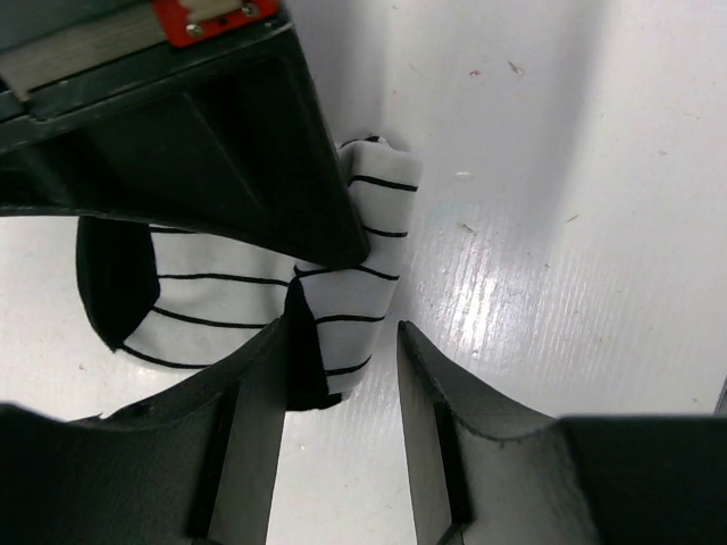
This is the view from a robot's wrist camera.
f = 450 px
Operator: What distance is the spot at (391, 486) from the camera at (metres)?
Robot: 0.193
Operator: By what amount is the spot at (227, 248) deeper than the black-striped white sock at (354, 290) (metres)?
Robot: 0.023
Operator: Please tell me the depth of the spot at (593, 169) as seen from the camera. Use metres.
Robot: 0.164
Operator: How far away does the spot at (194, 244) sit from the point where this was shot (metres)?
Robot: 0.176
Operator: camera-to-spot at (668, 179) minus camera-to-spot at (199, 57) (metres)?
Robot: 0.082
